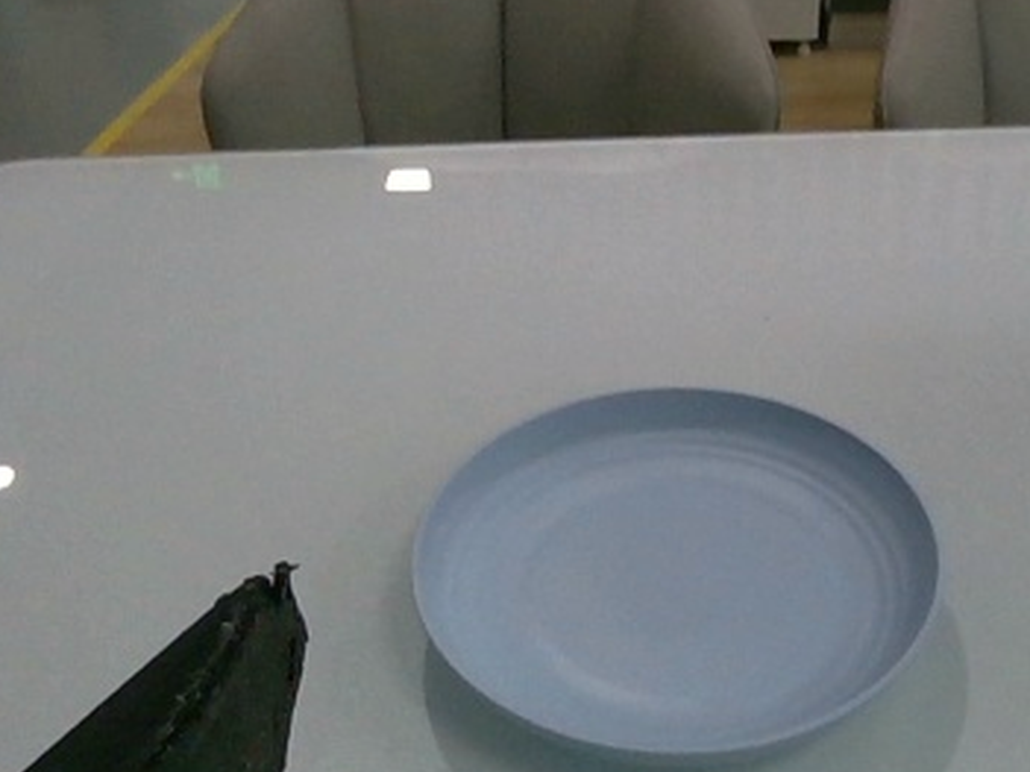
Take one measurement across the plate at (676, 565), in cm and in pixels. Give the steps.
Real size ≈ 19.4 cm
Edges: (415, 575), (937, 575)
Apparent size = 937 - 415 = 522 px
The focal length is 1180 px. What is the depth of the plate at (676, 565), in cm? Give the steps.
Distance from the camera = focal length * real size / apparent size = 1180 * 19.4 / 522 = 43.9 cm
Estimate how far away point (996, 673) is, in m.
0.42
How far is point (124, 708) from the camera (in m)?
0.08
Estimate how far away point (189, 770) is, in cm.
8.2
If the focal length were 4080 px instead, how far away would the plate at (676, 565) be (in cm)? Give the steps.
Distance from the camera = focal length * real size / apparent size = 4080 * 19.4 / 522 = 151.6 cm
